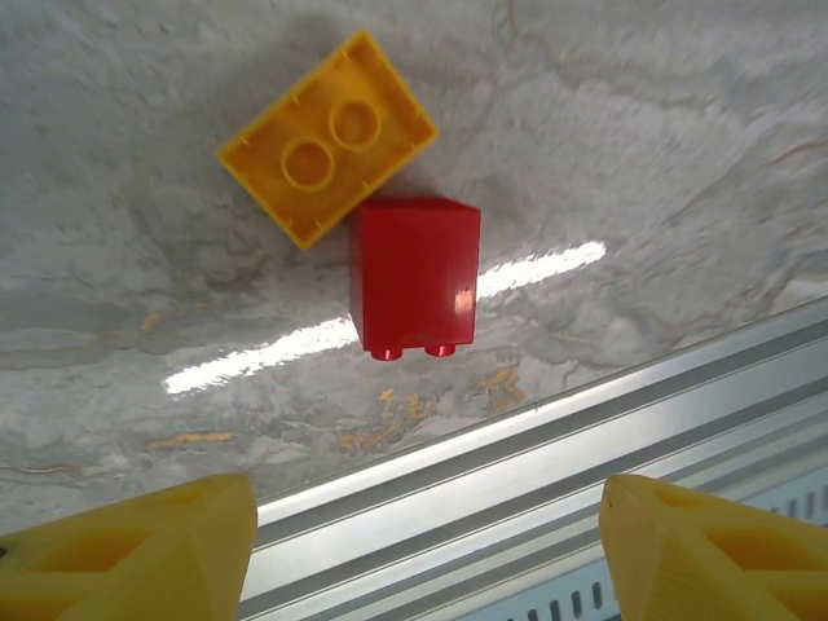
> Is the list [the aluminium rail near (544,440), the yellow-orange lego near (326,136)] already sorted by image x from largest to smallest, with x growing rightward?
yes
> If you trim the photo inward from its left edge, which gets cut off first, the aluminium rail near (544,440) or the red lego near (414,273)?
the red lego
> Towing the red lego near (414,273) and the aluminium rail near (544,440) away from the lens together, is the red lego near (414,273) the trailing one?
yes
